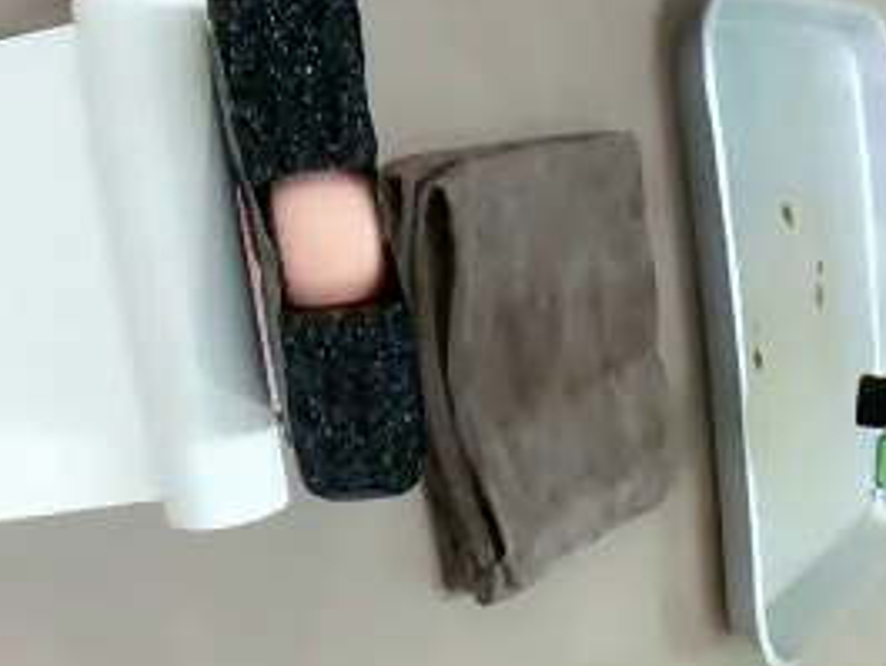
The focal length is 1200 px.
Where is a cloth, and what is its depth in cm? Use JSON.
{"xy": [526, 262], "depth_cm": 45.3}
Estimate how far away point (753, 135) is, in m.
0.62
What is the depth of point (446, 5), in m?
0.42
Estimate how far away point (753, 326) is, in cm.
62.7
